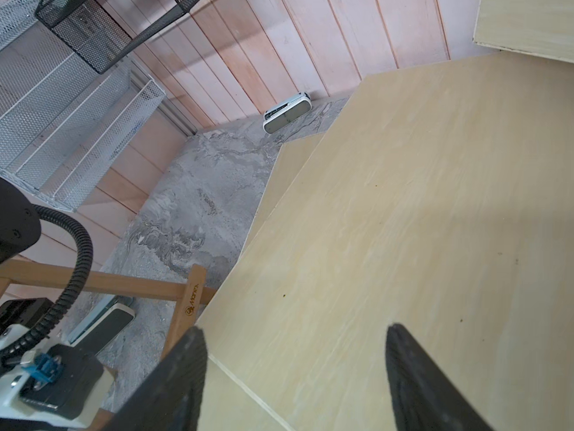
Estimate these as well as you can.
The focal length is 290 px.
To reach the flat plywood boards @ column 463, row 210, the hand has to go right.
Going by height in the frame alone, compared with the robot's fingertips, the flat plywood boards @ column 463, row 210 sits higher.
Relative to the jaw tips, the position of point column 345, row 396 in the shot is lower.
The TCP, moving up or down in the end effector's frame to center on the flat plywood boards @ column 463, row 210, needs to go 51 mm down.
